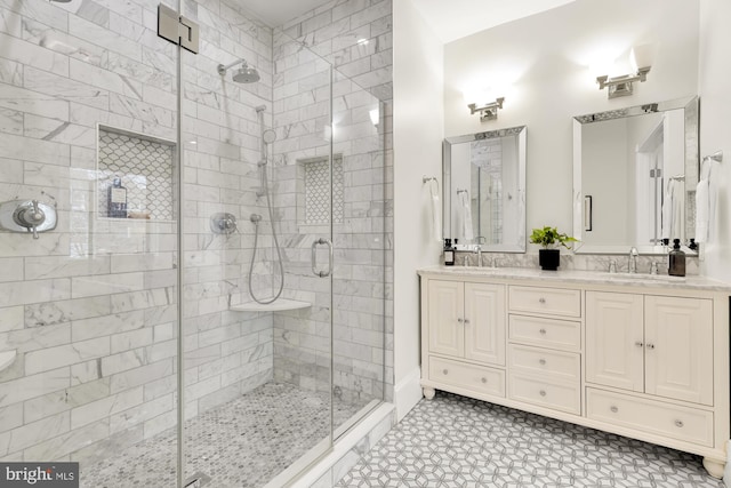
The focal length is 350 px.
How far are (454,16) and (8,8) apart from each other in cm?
254

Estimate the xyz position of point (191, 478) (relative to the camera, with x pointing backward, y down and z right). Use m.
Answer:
(-1.35, 0.91, -0.68)

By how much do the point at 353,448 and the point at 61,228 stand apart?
1640 mm

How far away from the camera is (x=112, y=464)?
4.45ft

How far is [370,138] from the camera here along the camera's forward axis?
7.43ft

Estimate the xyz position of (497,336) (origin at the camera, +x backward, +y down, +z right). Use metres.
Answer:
(-2.23, 0.60, 0.85)

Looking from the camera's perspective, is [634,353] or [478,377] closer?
[634,353]

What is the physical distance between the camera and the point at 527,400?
7.01ft

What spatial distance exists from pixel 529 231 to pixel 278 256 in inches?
74.6

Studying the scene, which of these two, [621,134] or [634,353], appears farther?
[621,134]

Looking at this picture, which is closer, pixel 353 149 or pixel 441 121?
pixel 353 149

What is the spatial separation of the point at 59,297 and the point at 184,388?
55 centimetres

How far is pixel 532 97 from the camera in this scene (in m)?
2.62

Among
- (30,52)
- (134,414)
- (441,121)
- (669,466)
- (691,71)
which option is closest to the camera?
(30,52)

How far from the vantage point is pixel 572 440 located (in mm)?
2016

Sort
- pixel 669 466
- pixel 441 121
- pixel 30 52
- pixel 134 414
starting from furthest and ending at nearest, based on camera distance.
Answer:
1. pixel 441 121
2. pixel 669 466
3. pixel 134 414
4. pixel 30 52

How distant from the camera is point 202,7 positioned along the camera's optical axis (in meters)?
1.63

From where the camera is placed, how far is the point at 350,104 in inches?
86.1

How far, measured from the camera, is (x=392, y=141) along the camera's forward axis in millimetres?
2250

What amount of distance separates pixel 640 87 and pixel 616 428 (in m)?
2.12

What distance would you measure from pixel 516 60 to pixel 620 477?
9.04 ft

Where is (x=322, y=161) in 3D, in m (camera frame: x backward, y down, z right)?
(-2.00, -0.47, -0.25)

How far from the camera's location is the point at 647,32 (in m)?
2.26
